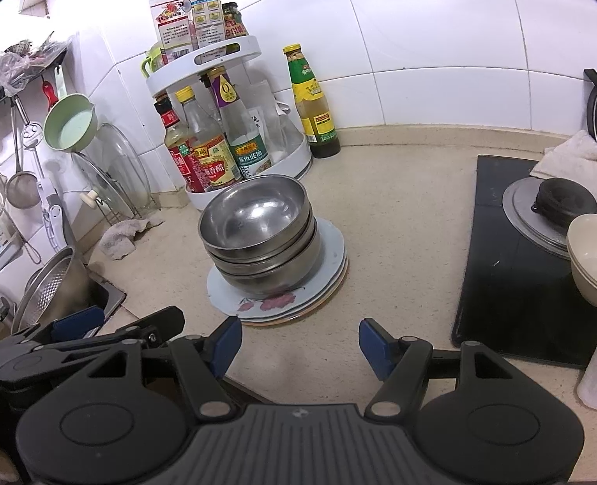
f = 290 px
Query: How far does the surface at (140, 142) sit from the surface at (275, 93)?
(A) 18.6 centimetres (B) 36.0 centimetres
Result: (B) 36.0 centimetres
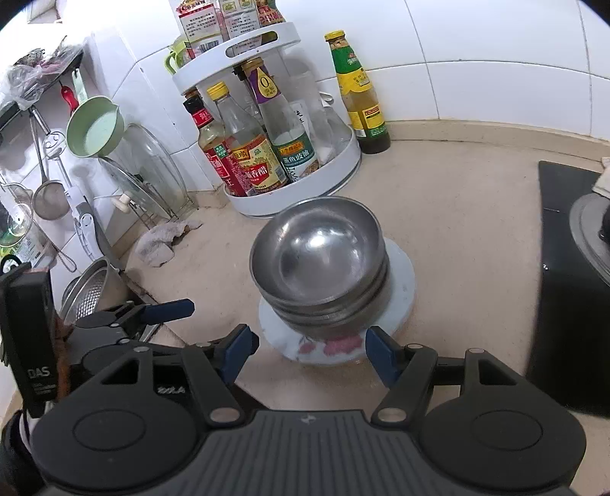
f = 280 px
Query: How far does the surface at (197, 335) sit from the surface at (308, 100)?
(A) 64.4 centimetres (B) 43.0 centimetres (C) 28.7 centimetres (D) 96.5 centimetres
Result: (B) 43.0 centimetres
